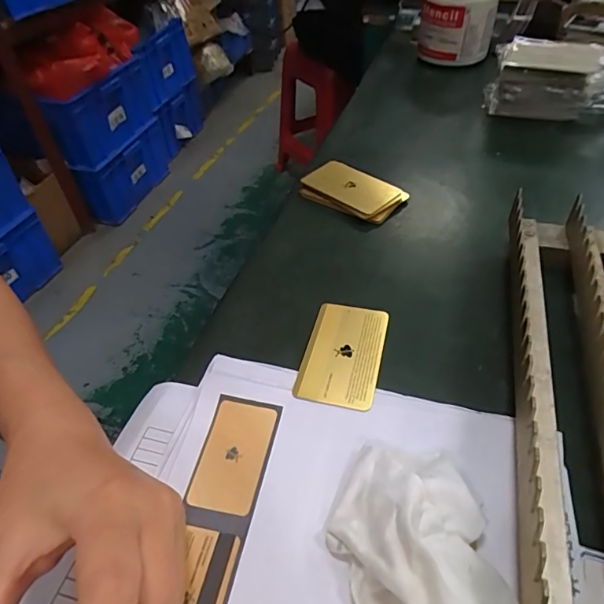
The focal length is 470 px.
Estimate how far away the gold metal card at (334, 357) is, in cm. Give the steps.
Edge pixels: (351, 306), (330, 405)
Physical span ≈ 6.7 cm
Span in pixels = √((351 - 330)² + (405 - 306)²) = 101 px
Distance = focal length × physical span / span in pixels = 470 × 6.7 / 101 = 31.2 cm
